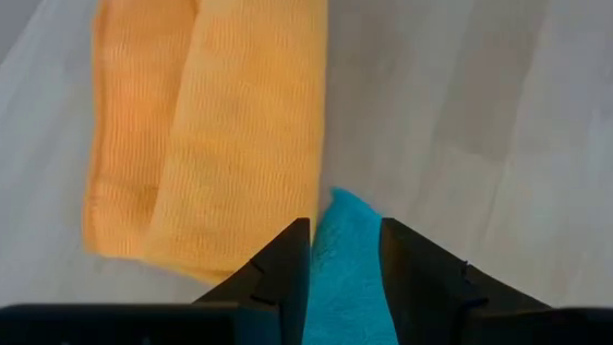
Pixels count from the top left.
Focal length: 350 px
> Range to the spot at (x=209, y=60)? Measure in millimeters. No need to be exact.
163
> What's the camera depth reading for the spot at (x=347, y=169)? Measure in millimeters. No need to be exact.
198
> How far off is the spot at (x=231, y=119) from whoever took this picture? Measure in millimeters. No need to be exact.
160
> What's the 3D distance the spot at (x=292, y=241) to the spot at (x=441, y=111)? Measure in millimeters. No need to be exact.
158
> I'd like the distance from the camera to the spot at (x=441, y=111). Measure in millimeters. No need to be exact.
211
